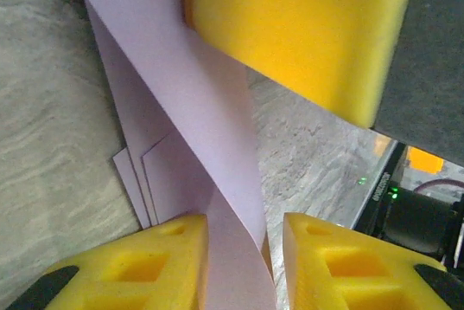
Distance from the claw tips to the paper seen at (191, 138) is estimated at 30mm.
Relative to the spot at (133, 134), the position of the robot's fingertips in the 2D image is lower.
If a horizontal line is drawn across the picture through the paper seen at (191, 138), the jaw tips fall below it.
